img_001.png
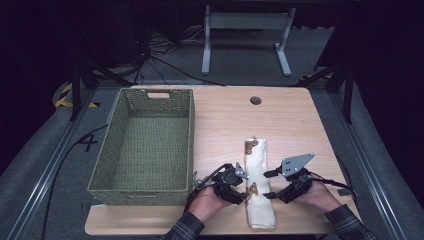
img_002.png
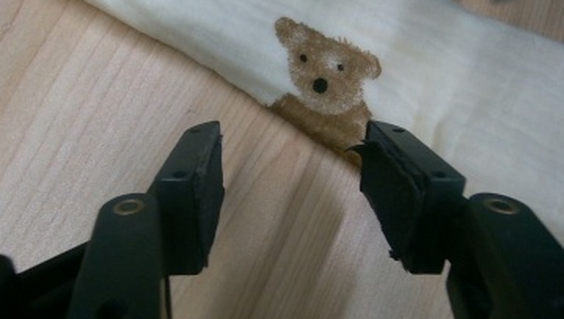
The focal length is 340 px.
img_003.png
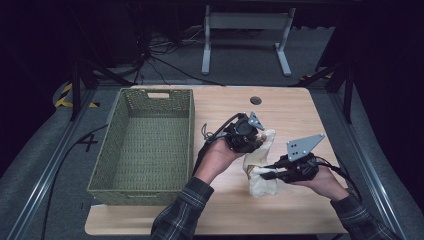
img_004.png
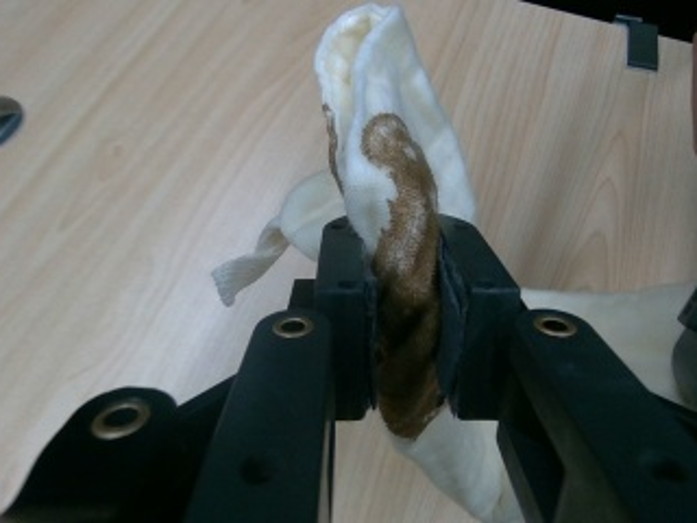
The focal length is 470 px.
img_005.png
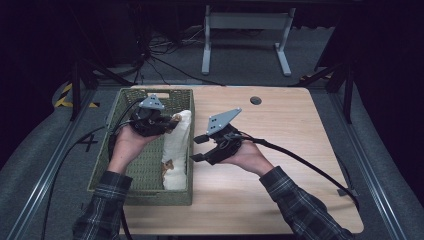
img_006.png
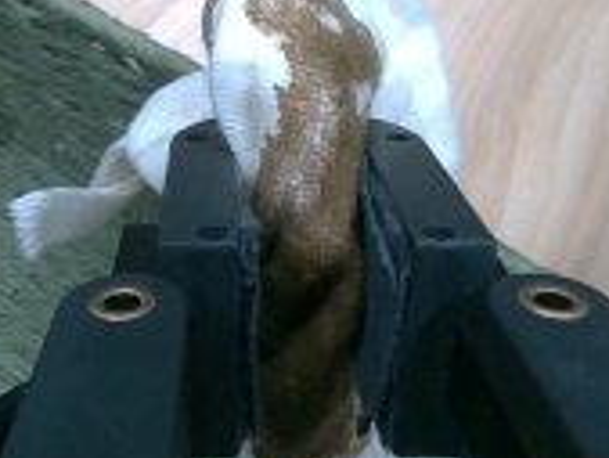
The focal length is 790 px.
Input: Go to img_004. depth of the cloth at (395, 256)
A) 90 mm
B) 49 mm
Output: A)
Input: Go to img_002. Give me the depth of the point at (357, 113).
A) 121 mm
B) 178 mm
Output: A)
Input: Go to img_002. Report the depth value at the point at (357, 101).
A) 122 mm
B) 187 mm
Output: A)
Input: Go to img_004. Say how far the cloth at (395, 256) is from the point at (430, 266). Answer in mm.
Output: 7 mm
